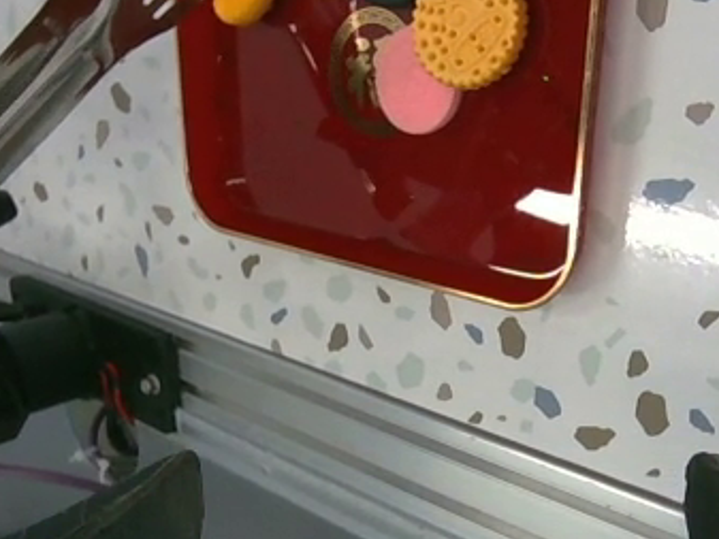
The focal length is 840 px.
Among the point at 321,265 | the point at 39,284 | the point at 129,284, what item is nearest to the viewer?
the point at 321,265

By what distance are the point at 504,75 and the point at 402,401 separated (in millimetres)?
169

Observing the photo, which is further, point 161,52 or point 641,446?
point 161,52

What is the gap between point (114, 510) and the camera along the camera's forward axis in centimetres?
11.3

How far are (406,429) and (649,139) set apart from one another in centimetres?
19.2

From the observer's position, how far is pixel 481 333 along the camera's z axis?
377 mm

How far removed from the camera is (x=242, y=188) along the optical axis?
0.469 metres

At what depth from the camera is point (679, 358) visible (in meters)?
0.311

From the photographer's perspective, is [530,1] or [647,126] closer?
[647,126]

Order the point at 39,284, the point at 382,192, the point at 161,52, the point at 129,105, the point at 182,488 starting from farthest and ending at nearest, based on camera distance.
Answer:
the point at 39,284 > the point at 129,105 > the point at 161,52 > the point at 382,192 > the point at 182,488

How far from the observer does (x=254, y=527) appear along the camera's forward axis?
53.2 centimetres

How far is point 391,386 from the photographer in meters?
0.424

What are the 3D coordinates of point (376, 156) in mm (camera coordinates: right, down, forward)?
(9, -51, 399)

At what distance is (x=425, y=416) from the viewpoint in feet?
1.348

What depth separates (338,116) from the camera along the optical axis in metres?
0.410

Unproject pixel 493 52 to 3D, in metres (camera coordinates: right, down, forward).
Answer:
(0.051, -0.082, 0.325)

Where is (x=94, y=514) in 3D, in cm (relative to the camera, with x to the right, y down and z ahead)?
(-3.5, 3.2, 11.1)

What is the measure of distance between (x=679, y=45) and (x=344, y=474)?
0.281 m

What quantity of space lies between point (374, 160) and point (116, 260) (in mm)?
252

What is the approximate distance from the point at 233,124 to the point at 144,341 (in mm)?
173

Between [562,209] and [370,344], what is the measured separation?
136mm

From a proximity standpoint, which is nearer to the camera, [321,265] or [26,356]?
[321,265]

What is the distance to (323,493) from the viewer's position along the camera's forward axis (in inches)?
18.77
